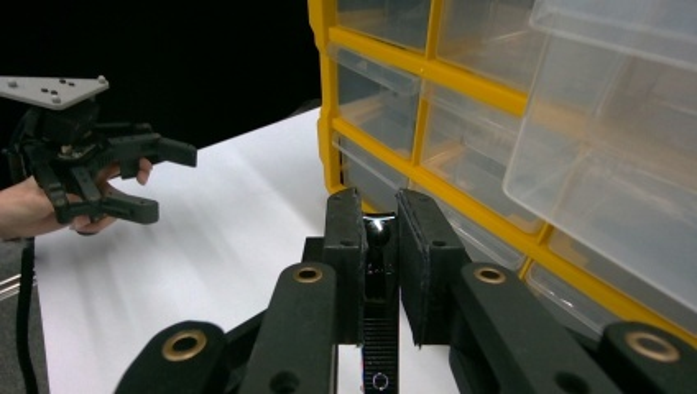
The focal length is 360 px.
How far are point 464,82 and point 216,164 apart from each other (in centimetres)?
40.9

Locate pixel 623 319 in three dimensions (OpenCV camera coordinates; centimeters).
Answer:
(16.8, 7.5, 21.5)

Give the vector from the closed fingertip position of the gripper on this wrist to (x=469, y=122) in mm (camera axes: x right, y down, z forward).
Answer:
(79, -60, 146)

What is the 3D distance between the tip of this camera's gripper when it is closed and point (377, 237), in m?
0.02

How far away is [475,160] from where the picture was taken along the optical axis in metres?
0.27

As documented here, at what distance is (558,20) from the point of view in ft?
0.34

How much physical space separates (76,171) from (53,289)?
160 millimetres

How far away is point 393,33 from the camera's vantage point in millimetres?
282

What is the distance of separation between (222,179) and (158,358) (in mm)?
485

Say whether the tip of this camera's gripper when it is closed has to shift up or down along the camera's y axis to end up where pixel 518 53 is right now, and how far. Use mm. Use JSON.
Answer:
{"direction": "up", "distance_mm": 91}

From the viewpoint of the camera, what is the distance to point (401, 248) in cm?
8.7

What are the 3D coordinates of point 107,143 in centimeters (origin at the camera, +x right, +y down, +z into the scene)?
(-23.0, -5.1, 34.0)

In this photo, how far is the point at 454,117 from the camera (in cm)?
26.7

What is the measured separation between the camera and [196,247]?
0.41m

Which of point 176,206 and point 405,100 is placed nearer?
point 405,100

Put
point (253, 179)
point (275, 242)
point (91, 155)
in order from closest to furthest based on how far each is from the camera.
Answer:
point (91, 155) → point (275, 242) → point (253, 179)

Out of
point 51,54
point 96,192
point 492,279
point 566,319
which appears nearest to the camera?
point 492,279

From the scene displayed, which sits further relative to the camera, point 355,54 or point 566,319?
point 355,54

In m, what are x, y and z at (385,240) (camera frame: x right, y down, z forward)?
(0.009, 0.011, 0.089)

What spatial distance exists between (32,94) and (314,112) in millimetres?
431

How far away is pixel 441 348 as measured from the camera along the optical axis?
1.028 ft

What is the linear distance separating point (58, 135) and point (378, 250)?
0.34 meters

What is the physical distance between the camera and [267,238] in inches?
16.64

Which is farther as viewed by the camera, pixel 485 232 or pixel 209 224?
pixel 209 224

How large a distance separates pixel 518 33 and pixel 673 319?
0.18 m

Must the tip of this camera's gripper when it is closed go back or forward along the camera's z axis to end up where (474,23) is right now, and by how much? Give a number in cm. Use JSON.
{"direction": "forward", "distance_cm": 11.1}

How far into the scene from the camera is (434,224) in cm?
8.3
